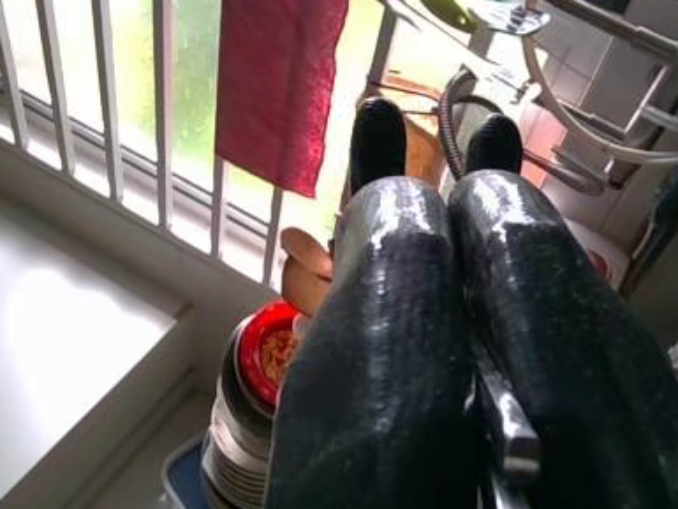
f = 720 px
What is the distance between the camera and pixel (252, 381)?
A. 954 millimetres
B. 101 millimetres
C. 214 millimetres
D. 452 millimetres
A.
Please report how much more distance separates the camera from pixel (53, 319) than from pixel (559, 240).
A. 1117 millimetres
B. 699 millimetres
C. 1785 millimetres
A.
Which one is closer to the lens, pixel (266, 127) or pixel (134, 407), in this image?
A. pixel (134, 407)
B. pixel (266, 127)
B.
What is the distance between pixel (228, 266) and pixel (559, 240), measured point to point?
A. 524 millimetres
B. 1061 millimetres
B.
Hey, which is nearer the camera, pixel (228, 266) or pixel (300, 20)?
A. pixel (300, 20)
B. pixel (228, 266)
A.
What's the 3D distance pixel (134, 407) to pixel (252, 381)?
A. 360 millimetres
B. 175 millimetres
A.
